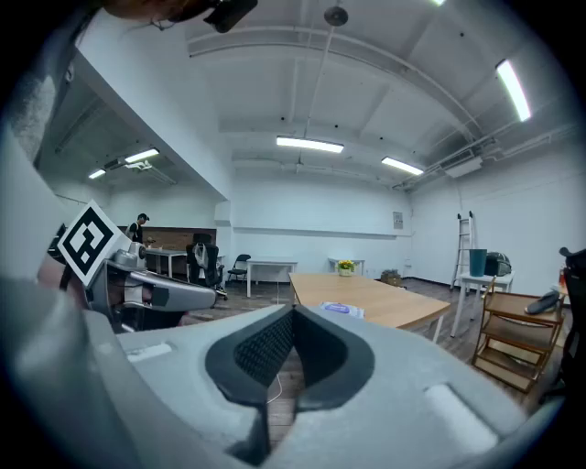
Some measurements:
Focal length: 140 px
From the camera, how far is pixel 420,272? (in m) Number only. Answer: 3.24
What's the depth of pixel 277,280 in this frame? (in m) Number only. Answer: 3.43
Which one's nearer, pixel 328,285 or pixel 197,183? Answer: pixel 328,285
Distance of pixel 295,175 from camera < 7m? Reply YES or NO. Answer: YES.
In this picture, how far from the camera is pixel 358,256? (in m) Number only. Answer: 3.67
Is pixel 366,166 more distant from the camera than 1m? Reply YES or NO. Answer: YES.
